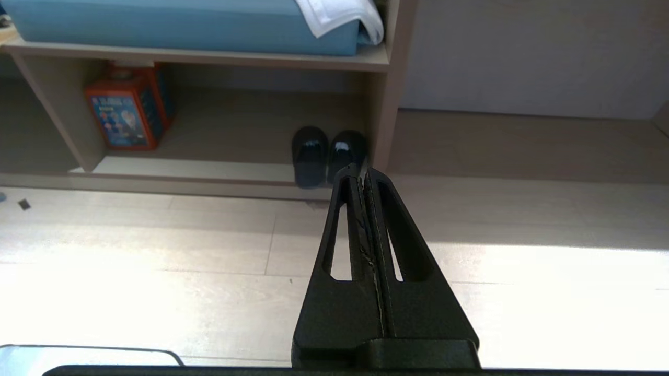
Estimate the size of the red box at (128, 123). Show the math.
Real span ~ 20.2 cm
Endpoints: (114, 79), (137, 149)
Span in pixels = sqrt((137 - 114)**2 + (149 - 79)**2) = 74 px
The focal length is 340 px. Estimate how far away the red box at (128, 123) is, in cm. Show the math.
Distance = focal length * real span / span in pixels = 340 * 20.2 / 74 = 92.8 cm
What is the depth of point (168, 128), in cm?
108.3
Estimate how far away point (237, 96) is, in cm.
122.8
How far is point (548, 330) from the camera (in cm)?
75.7
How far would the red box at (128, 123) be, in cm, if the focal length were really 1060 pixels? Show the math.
Distance = focal length * real span / span in pixels = 1060 * 20.2 / 74 = 289.4 cm
